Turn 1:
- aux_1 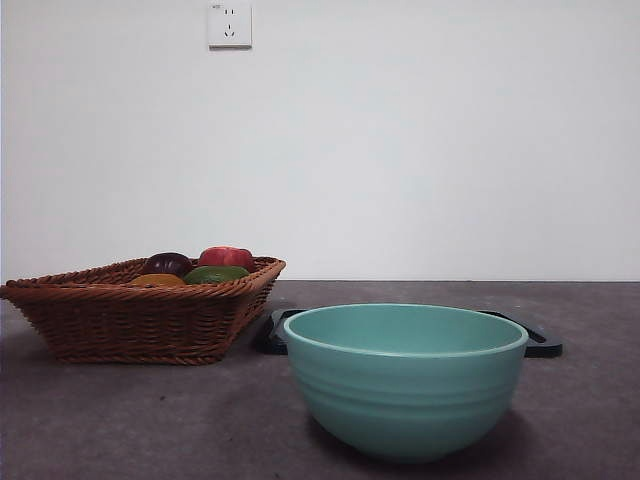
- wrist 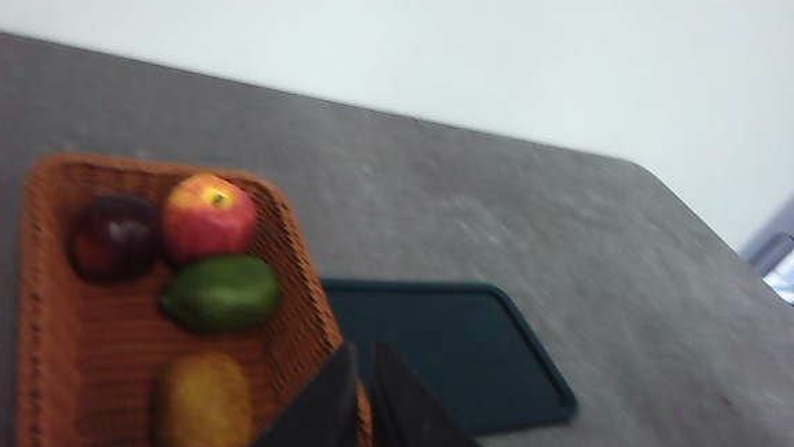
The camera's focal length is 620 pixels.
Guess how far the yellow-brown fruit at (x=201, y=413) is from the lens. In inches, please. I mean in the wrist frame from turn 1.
It's roughly 14 inches from the lens.
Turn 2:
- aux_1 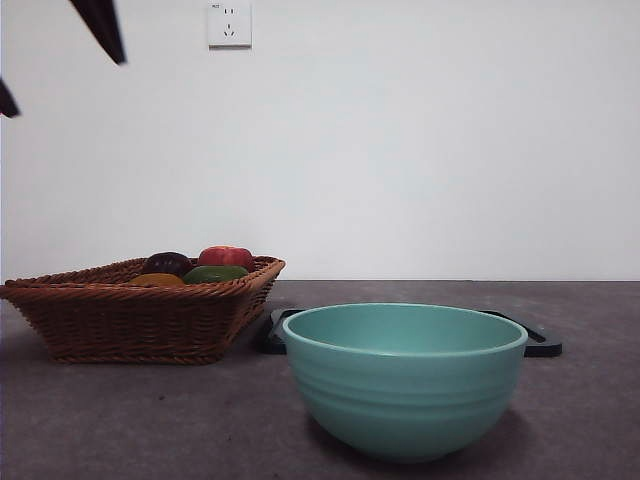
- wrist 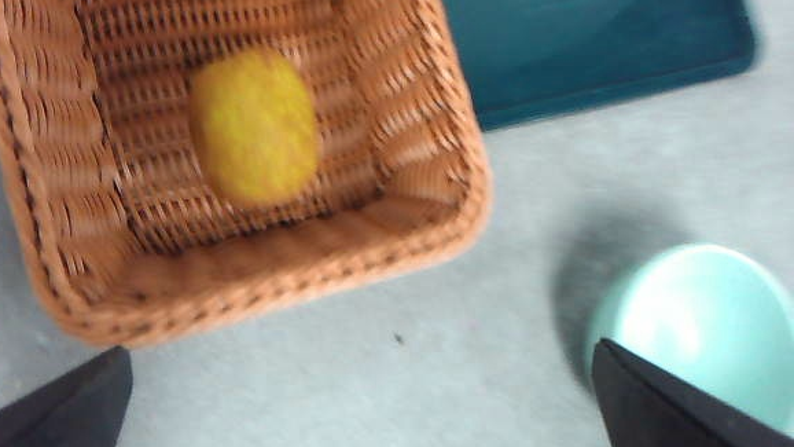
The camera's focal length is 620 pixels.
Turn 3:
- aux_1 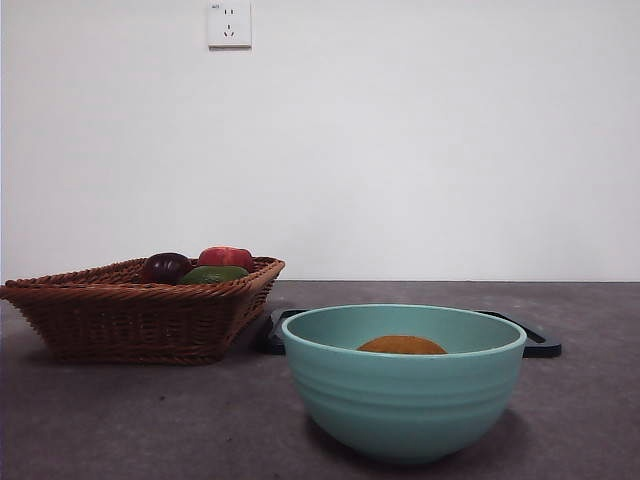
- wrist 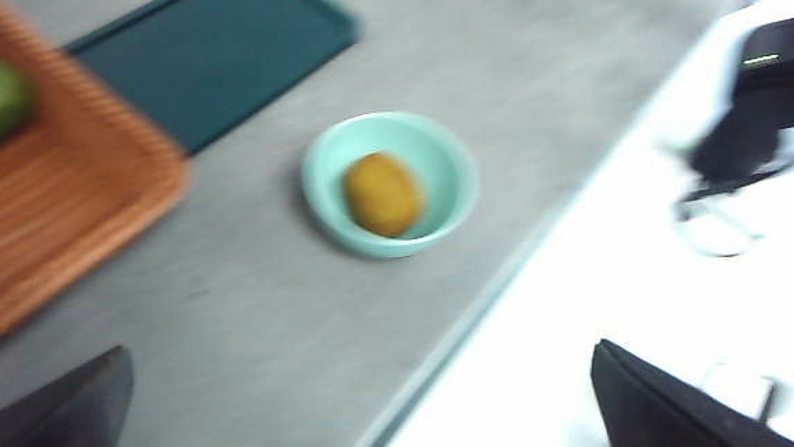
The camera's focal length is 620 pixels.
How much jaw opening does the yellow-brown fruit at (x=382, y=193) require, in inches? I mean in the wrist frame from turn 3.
Probably around 2 inches.
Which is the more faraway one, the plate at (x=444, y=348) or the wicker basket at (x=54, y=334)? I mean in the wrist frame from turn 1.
The plate is farther.
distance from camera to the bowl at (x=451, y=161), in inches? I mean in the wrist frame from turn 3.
Around 19 inches.
